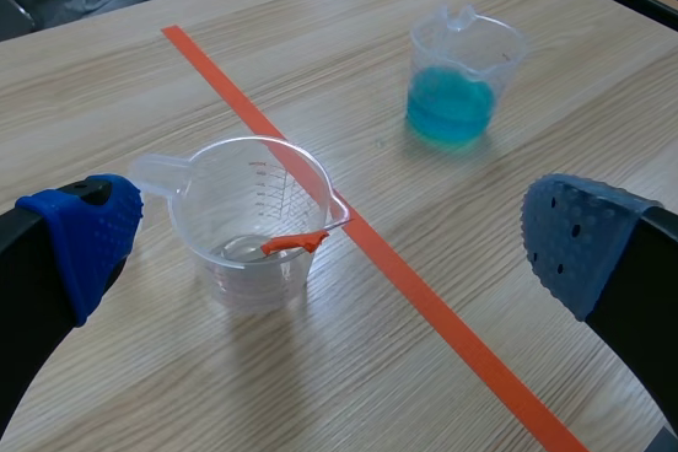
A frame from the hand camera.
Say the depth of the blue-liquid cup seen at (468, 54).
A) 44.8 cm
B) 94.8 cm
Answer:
A
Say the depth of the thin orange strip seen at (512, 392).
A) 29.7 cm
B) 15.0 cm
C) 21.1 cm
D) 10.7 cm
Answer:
A
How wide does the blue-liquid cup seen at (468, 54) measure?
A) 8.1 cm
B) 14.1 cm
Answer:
A
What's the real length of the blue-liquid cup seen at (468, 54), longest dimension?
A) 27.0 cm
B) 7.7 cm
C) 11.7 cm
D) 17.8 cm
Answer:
C
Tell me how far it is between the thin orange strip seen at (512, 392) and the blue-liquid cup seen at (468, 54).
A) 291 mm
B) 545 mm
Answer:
A
